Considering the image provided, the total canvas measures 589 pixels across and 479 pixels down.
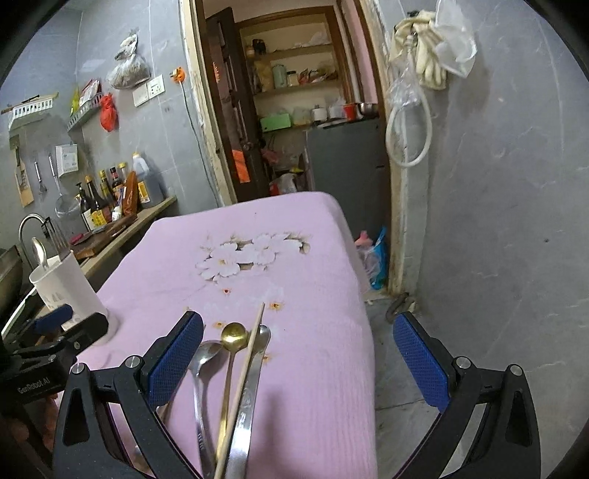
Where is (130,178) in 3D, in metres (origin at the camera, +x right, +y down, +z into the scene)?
(-0.686, -0.287, 0.720)

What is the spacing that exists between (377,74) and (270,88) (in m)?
1.356

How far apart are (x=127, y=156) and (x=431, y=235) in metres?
1.387

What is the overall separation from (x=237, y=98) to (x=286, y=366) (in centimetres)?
168.2

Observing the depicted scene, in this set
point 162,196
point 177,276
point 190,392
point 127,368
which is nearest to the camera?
point 127,368

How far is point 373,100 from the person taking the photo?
1278 mm

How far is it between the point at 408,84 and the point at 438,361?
0.743 meters

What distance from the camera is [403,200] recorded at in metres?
0.828

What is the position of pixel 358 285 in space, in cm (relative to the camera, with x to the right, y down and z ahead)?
(7.6, 4.5, 26.4)

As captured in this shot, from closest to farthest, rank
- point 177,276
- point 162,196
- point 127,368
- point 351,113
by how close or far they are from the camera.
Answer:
point 127,368 → point 177,276 → point 162,196 → point 351,113

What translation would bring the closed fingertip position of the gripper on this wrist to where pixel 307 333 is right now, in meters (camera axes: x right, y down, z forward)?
(0.010, 0.041, 0.067)

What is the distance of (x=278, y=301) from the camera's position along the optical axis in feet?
0.772

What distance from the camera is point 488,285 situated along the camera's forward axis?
0.448 meters

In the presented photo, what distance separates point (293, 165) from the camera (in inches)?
74.90

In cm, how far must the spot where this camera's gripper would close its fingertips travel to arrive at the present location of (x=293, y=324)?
8.6

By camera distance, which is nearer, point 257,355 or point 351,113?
point 257,355

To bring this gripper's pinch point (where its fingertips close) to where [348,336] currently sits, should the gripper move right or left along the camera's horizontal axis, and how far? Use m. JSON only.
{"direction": "right", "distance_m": 0.047}

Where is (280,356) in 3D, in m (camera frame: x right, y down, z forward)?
(-0.013, 0.093, 0.179)

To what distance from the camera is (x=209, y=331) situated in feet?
0.711

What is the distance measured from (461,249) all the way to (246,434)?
2.485 feet

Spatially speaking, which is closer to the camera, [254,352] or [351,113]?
[254,352]

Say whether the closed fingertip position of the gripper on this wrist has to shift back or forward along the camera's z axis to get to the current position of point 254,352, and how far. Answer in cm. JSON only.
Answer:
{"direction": "forward", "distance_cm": 5.5}

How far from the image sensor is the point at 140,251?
429 millimetres

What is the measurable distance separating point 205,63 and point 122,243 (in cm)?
75.2

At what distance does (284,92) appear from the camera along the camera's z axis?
1.712 metres

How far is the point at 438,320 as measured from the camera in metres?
0.782

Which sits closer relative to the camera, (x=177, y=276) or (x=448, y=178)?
(x=177, y=276)
